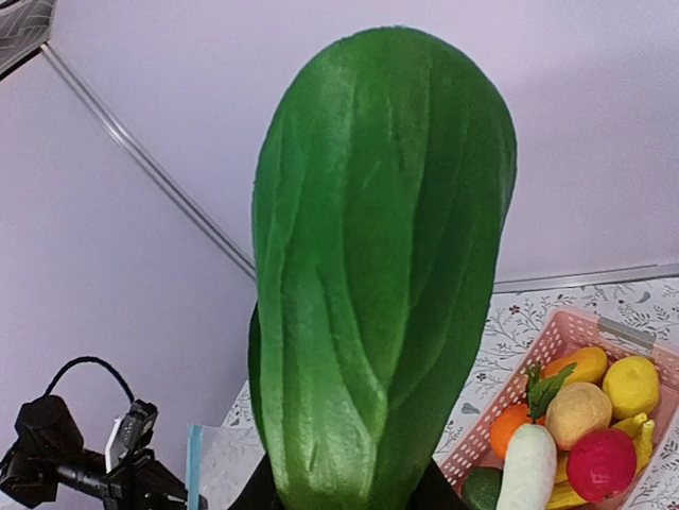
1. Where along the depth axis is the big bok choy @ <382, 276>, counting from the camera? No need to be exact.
Estimated at 56mm.
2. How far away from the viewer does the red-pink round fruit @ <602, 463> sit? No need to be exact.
Its depth is about 241mm.
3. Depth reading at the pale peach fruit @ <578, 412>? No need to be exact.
297mm.
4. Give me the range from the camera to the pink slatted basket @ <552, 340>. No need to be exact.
I'd say 416mm.
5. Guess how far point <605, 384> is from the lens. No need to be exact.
About 324mm.
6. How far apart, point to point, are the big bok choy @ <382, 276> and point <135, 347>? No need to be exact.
approx 826mm
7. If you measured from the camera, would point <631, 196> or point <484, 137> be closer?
Pretty sure it's point <484, 137>.
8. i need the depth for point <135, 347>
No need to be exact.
Looks like 704mm.
